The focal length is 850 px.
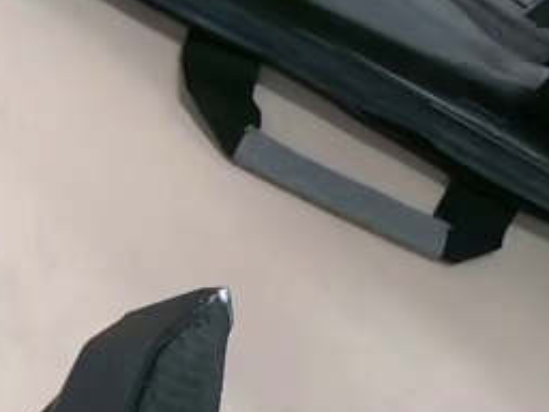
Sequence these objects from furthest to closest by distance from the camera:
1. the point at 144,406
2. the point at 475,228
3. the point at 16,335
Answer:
the point at 475,228 → the point at 16,335 → the point at 144,406

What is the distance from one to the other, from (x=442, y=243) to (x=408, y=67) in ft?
0.252

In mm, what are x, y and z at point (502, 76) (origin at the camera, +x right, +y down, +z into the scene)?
(100, -57, 364)

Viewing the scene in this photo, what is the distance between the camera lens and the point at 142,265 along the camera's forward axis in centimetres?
29.1

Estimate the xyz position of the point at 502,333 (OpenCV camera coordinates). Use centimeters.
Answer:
(9.1, 5.1, 32.7)

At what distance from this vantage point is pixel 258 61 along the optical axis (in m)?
0.365

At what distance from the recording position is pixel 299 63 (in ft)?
1.184

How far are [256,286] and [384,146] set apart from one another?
0.110 meters

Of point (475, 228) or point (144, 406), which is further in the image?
point (475, 228)

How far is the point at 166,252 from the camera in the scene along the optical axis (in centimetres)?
29.8

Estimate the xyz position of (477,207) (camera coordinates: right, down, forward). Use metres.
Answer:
(0.090, 0.001, 0.367)

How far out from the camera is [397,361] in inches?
11.83

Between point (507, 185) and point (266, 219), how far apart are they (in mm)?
114

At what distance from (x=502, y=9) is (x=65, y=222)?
219 millimetres

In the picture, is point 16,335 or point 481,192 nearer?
point 16,335

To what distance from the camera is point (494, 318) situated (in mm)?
331

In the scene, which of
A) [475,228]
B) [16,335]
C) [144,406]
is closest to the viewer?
[144,406]

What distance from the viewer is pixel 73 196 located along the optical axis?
0.300 meters

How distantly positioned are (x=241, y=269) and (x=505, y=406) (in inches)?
4.33

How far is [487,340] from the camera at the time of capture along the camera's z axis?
0.322m

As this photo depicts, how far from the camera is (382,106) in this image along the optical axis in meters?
0.363

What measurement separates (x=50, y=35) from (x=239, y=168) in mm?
92
